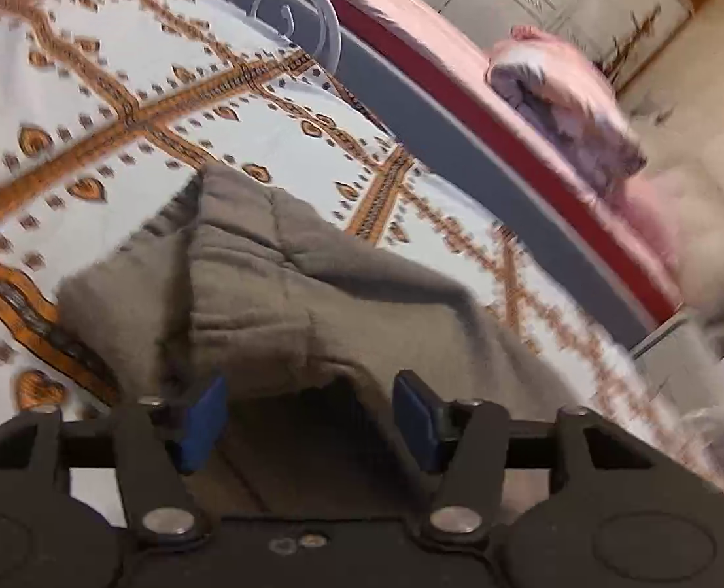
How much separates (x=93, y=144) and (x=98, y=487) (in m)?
0.232

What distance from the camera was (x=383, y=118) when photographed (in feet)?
3.733

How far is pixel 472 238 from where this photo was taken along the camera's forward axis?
59.6 centimetres

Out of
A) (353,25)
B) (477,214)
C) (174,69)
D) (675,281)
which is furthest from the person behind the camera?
(675,281)

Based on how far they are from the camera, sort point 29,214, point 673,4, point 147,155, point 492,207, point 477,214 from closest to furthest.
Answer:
point 29,214
point 147,155
point 477,214
point 492,207
point 673,4

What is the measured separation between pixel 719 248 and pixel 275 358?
1763 millimetres

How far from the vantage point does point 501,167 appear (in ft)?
3.821

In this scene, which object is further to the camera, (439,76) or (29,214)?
(439,76)

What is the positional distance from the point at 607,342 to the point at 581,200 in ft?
2.006

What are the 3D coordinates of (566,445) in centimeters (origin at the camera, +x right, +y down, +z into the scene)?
(3.9, 2.9, 8.4)

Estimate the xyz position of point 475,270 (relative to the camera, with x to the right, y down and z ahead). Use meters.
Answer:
(0.129, -0.026, 0.545)

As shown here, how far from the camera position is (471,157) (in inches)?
45.67

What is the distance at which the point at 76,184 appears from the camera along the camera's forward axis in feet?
0.846

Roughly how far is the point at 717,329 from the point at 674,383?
0.369m

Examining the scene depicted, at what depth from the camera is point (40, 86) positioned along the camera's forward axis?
26.9 centimetres

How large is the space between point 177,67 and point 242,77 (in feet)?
0.284

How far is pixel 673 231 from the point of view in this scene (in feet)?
4.770

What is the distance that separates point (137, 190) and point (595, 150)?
1359 millimetres

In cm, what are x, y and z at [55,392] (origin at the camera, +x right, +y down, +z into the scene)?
(-13.1, 4.5, 17.8)

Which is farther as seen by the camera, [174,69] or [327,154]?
[327,154]

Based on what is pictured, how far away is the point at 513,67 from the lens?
1219 millimetres

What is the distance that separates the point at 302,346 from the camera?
0.190 m

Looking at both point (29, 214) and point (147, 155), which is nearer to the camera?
point (29, 214)
